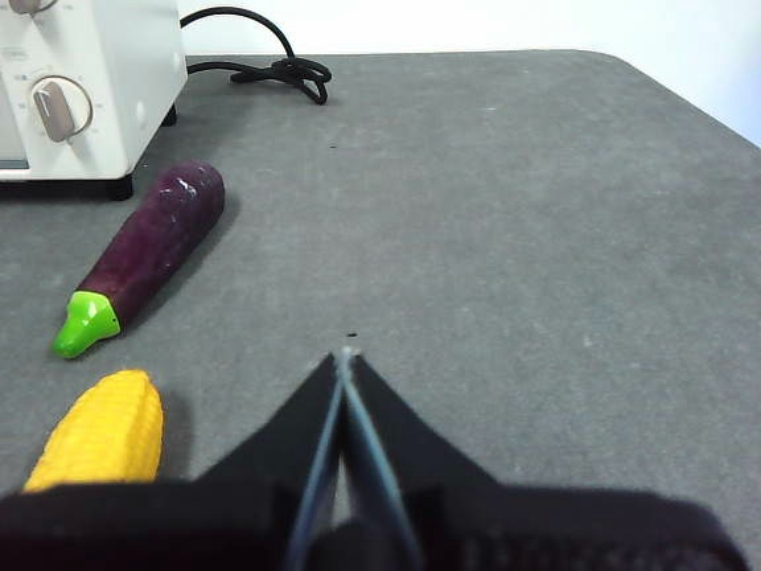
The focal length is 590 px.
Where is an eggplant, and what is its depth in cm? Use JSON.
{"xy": [181, 208], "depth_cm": 35.6}
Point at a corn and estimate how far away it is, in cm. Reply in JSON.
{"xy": [107, 439], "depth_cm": 20.8}
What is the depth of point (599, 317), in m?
0.331
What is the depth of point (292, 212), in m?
0.422
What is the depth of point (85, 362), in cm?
29.6
